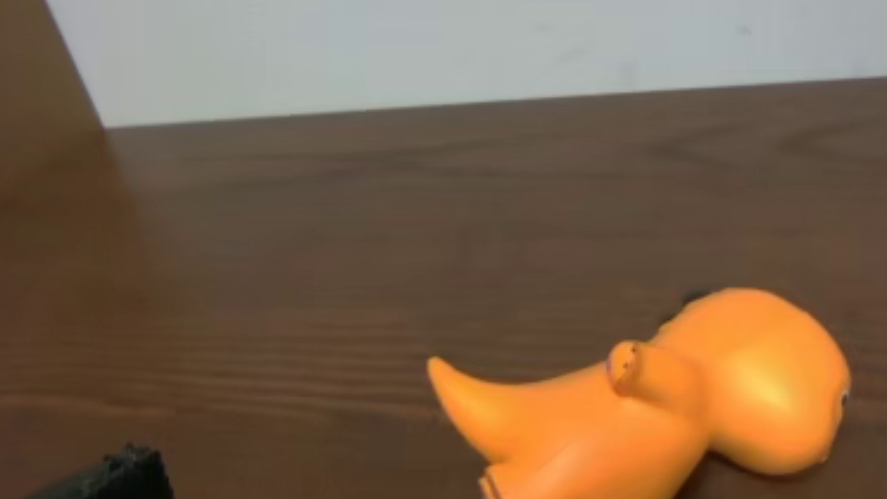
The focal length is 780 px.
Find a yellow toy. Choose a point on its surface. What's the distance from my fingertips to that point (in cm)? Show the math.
Where the fingertips would meet: at (516, 490), depth ≈ 9.5 cm
Yellow toy: at (595, 438), depth ≈ 24.3 cm
Ahead = object depth - fingertip depth = 24.3 - 9.5 = 14.8 cm
Right of the fingertips ≈ 2.3 cm
Down from the fingertips ≈ 3.6 cm
Distance = √(ahead² + right² + down²) = √(14.8² + 2.3² + 3.6²) = 15.4 cm
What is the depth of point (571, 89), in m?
0.61
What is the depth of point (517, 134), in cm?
57.5
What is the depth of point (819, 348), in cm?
27.2
